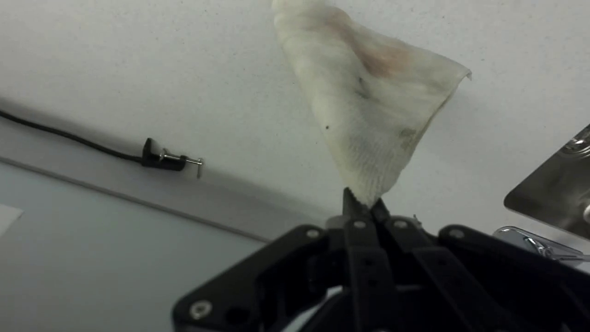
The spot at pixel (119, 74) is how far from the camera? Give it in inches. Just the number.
23.3
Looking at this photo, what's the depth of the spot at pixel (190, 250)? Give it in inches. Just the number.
23.9
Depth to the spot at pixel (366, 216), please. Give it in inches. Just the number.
5.4
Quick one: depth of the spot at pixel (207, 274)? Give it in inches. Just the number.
23.0
